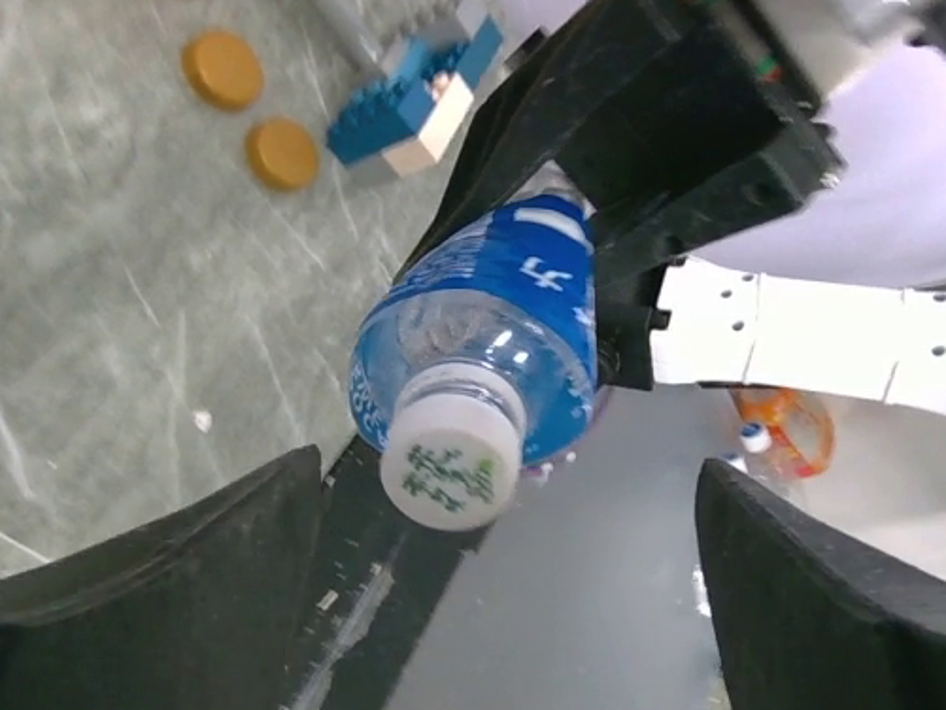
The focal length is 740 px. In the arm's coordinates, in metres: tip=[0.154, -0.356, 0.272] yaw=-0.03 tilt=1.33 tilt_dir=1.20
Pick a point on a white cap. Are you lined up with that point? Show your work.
White cap: pixel (454, 450)
Spot straight below the gripper: (472, 472)
Gap right in the picture ≈ -0.004 m
Gap up in the picture ≈ 0.005 m
Picture right, in the arm's axes = (cos(yaw), sin(yaw)) = (cos(-0.03), sin(-0.03)) = (1.000, -0.030)
Picture up, in the arm's axes = (-sin(yaw), cos(yaw)) = (0.030, 1.000)
Move = gap right × picture right + gap up × picture up = -0.004 × (1.000, -0.030) + 0.005 × (0.030, 1.000) = (-0.004, 0.005) m
Goal = tip + move = (0.154, -0.356) + (-0.004, 0.005) = (0.150, -0.351) m
Length of the move = √((-0.004)² + 0.005²) = 0.006 m
Lined up (within 0.02 m)? 0.006 < 0.02, so yes
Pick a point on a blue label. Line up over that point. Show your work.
Blue label: pixel (525, 253)
Spot straight below the gripper: (472, 472)
Gap right in the picture ≈ 0.023 m
Gap up in the picture ≈ 0.061 m
Picture right, in the arm's axes = (cos(yaw), sin(yaw)) = (cos(-0.03), sin(-0.03)) = (1.000, -0.030)
Picture up, in the arm's axes = (-sin(yaw), cos(yaw)) = (0.030, 1.000)
Move = gap right × picture right + gap up × picture up = 0.023 × (1.000, -0.030) + 0.061 × (0.030, 1.000) = (0.025, 0.060) m
Goal = tip + move = (0.154, -0.356) + (0.025, 0.060) = (0.179, -0.296) m
Length of the move = √(0.025² + 0.060²) = 0.065 m
Lined up before the move (within 0.02 m)? 0.065 ≥ 0.02, so no
